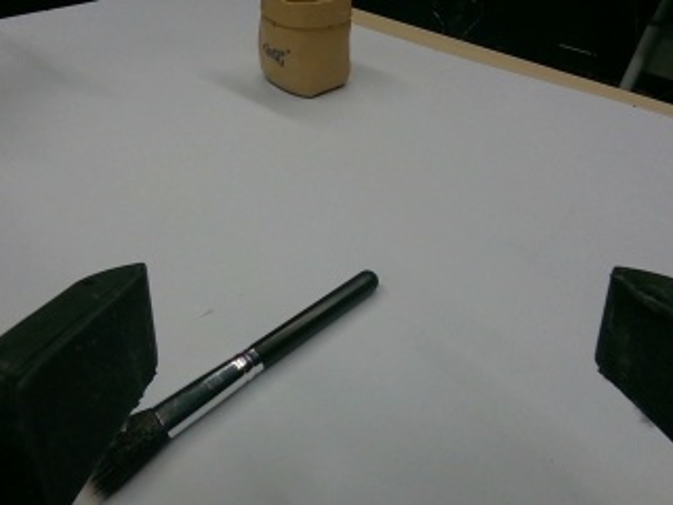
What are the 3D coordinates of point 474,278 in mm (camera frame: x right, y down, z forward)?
(74, 14, 244)

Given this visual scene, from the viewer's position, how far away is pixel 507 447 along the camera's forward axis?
0.585 ft

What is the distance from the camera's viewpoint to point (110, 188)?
298 mm

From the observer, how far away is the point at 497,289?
0.782 ft

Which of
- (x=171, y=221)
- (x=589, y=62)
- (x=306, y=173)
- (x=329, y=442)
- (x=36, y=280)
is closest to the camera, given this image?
(x=329, y=442)

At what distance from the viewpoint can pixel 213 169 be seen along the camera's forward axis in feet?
1.035

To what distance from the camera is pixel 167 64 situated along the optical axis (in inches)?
17.58

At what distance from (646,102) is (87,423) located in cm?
53.7

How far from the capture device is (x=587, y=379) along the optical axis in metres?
0.200

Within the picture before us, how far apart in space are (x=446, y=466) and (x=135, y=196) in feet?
0.783

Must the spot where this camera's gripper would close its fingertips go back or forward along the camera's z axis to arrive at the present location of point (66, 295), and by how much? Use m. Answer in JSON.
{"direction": "back", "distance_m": 0.037}

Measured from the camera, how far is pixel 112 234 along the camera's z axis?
26.5 centimetres

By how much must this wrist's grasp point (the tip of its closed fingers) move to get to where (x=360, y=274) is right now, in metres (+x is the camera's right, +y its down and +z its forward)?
(0.004, 0.005, 0.119)

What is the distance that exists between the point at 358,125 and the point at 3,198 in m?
0.250

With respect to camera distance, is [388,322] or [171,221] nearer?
[388,322]

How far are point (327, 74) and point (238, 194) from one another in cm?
15.7

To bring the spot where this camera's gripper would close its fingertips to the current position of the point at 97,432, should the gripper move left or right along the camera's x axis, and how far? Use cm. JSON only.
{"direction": "left", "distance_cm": 4.6}

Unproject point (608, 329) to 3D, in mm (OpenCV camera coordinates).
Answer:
(52, 15, 86)

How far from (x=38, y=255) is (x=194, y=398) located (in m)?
0.142

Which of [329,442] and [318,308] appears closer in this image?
[329,442]

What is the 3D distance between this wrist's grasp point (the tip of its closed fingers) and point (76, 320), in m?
0.065

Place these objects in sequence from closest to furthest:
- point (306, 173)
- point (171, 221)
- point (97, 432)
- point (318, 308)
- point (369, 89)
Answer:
point (97, 432) → point (318, 308) → point (171, 221) → point (306, 173) → point (369, 89)

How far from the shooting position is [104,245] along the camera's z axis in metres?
0.259

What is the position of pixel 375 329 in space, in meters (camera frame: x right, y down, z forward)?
(0.019, 0.037, 0.219)

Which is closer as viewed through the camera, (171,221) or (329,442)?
(329,442)

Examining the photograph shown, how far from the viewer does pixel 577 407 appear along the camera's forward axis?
0.626 ft

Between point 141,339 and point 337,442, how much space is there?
0.389ft
